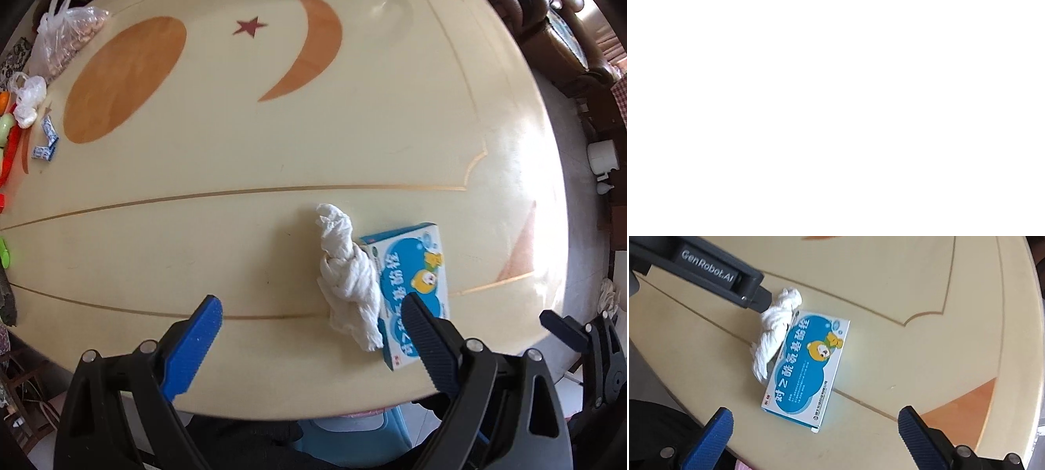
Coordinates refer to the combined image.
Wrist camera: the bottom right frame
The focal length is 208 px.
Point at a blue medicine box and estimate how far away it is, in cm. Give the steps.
Position in the image: (805, 369)
Edge pixels: (789, 420), (821, 314)
Apparent size = sqrt((821 - 789)^2 + (420 - 314)^2) = 111 px
Actual size ≈ 10.8 cm
Distance from the camera = focal length * actual size / apparent size = 208 * 10.8 / 111 = 20.2 cm
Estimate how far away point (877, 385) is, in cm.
19.5
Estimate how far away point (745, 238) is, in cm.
31.5
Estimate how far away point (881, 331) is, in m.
0.21
